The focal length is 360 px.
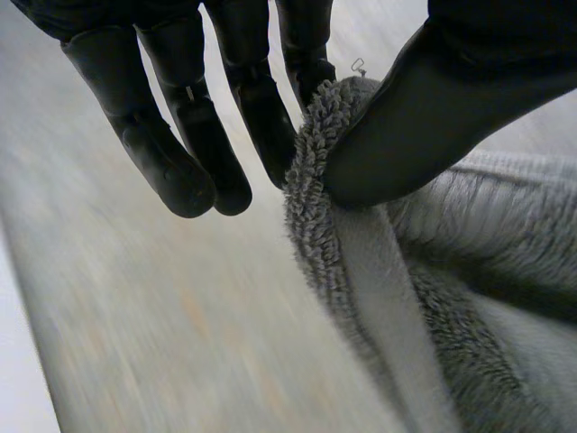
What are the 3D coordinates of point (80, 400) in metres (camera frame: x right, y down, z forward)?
(-0.294, 0.256, 0.494)

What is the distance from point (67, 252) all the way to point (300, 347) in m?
0.414

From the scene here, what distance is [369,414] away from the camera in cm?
45.4

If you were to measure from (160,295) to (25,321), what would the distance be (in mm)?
215

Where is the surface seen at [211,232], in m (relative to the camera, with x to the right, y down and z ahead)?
(-0.125, 0.021, 0.569)

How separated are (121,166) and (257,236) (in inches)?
11.43

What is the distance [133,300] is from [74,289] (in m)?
0.104

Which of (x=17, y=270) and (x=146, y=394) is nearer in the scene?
(x=146, y=394)

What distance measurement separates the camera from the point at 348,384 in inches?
18.46

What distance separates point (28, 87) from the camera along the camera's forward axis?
0.728 meters

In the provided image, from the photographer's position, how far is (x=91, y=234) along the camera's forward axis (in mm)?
589

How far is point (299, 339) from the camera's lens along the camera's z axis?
0.496 meters

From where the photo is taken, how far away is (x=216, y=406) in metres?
0.473

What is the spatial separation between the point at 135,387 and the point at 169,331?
0.086 metres

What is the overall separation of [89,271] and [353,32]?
655mm

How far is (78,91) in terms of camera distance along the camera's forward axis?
0.710 meters

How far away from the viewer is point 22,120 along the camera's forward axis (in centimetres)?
69.8

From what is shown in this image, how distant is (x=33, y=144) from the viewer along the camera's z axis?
67.2cm

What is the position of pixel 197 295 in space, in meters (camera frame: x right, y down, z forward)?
(-0.138, 0.114, 0.532)

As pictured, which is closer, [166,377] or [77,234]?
[166,377]

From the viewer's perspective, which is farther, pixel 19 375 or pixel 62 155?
pixel 62 155
